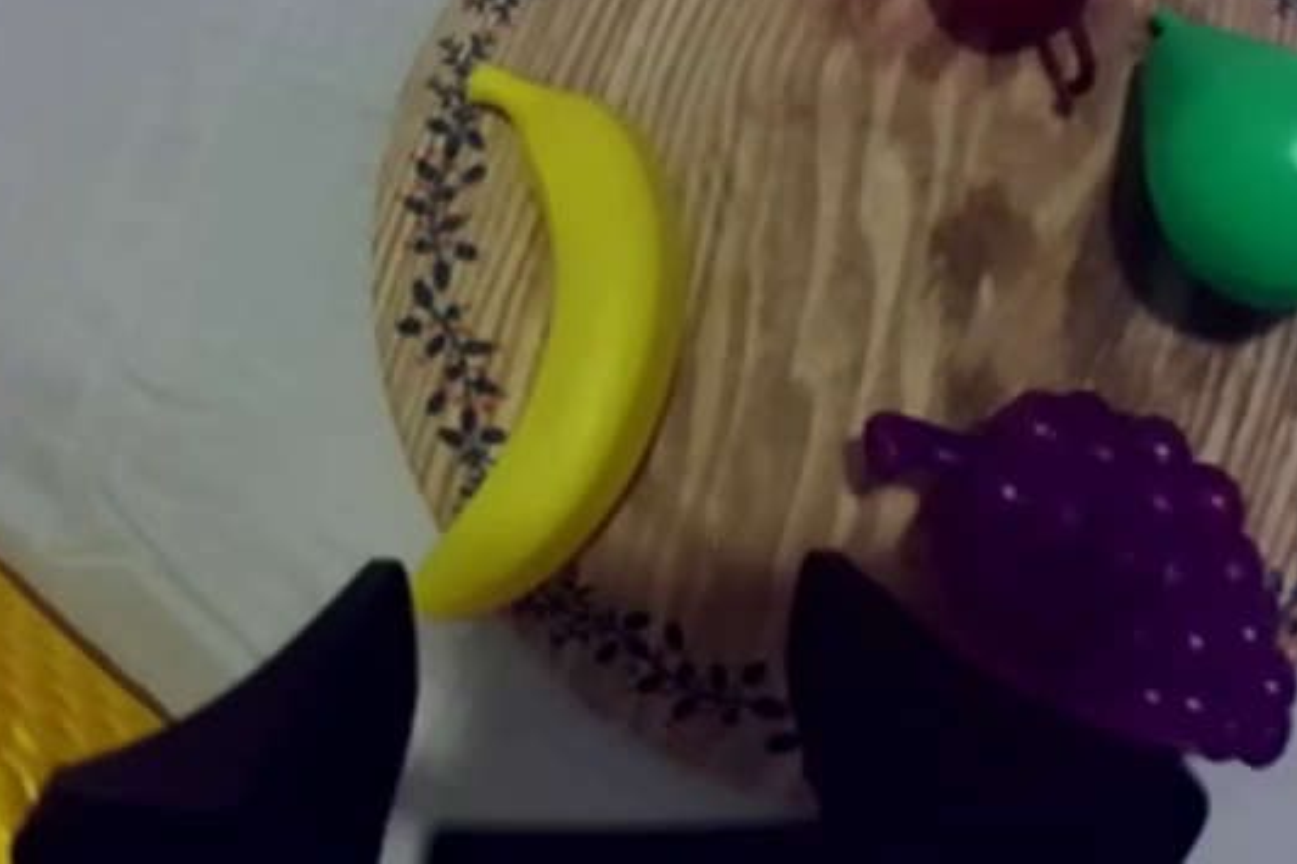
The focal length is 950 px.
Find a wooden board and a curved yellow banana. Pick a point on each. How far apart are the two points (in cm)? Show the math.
Wooden board: at (933, 273), depth ≈ 25.2 cm
Curved yellow banana: at (558, 480), depth ≈ 23.7 cm
Gap across the image ≈ 11.9 cm
Depth gap = 25.2 − 23.7 = 1.5 cm
Distance = √(gap across the image² + depth gap²) = √(11.9² + 1.5²) = 12.0 cm
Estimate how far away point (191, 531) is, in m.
0.32
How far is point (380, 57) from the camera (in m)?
0.31
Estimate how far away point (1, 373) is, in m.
0.35
